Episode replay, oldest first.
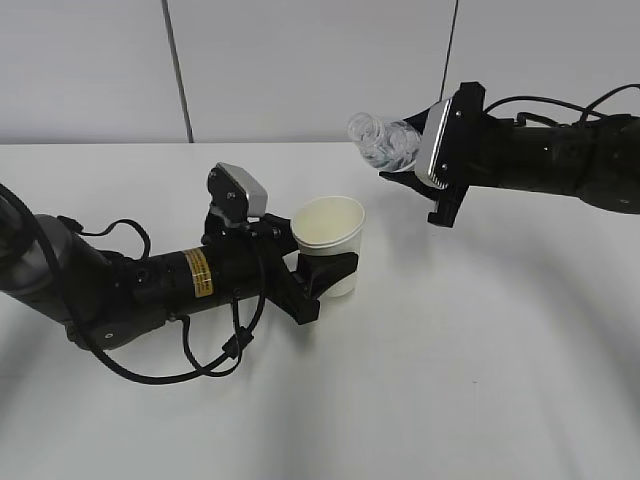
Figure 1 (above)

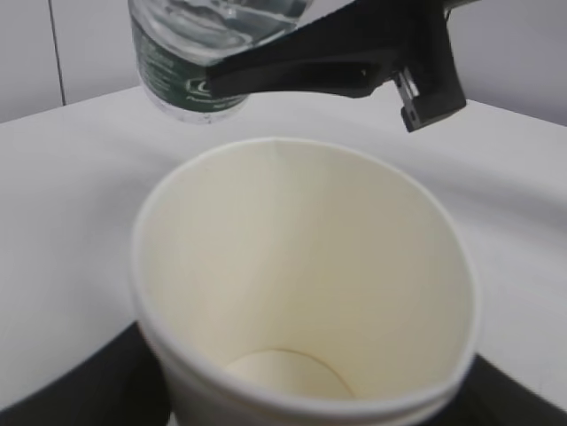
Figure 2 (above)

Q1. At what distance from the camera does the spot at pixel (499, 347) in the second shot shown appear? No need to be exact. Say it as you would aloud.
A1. Twenty-two centimetres

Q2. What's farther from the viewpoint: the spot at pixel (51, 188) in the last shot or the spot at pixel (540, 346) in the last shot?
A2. The spot at pixel (51, 188) in the last shot

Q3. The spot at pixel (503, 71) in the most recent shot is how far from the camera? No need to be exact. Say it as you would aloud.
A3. Sixty centimetres

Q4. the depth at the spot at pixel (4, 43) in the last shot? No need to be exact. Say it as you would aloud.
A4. Thirty-six centimetres

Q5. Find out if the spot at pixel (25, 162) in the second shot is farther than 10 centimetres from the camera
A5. Yes

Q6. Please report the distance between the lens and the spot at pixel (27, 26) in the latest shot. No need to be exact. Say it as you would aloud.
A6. Thirty-seven centimetres

